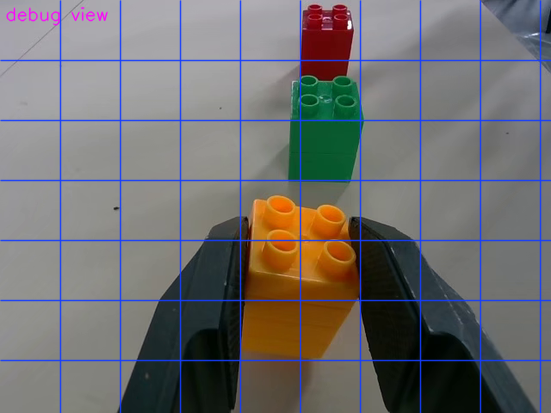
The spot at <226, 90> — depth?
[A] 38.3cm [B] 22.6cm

B

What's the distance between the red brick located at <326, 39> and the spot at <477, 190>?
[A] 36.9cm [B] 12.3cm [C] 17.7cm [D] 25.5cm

B

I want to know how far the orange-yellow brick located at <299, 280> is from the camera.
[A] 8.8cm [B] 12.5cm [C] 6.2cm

A

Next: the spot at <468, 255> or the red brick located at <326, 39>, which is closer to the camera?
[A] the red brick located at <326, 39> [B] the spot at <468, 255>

B

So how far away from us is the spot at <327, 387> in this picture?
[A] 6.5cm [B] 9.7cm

B

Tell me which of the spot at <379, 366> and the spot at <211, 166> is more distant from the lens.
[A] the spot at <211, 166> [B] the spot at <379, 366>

A

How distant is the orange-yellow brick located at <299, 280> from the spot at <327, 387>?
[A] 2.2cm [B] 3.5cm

B

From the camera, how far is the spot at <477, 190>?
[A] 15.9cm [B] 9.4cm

A

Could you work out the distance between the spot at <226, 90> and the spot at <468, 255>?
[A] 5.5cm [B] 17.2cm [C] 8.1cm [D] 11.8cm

B

